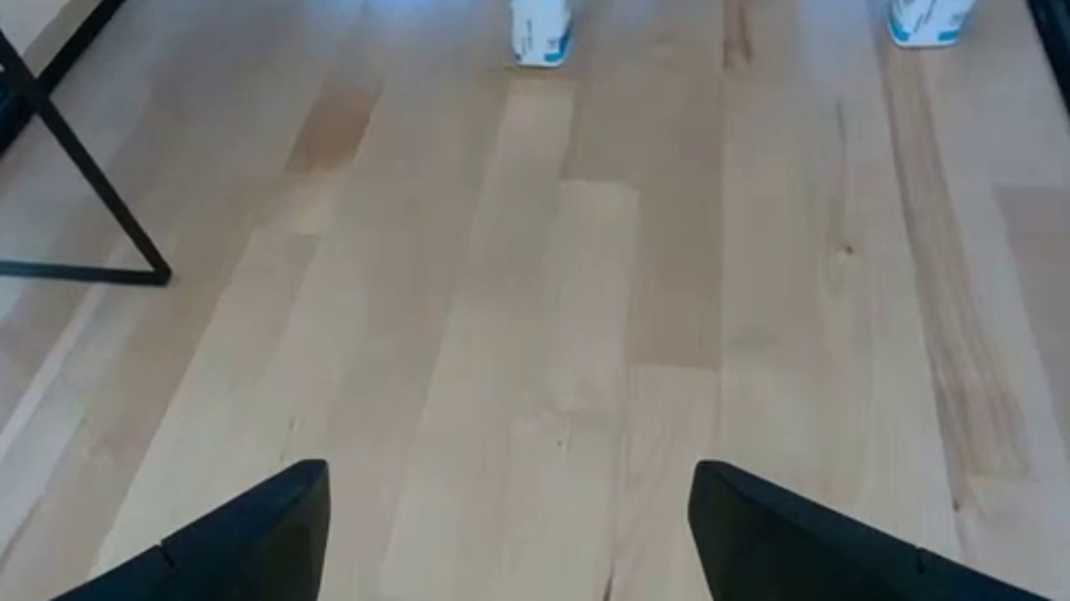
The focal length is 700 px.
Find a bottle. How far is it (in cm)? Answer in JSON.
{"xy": [546, 39], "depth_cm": 47.6}
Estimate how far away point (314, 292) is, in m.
0.407
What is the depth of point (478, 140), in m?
0.460
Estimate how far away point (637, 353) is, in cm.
35.3
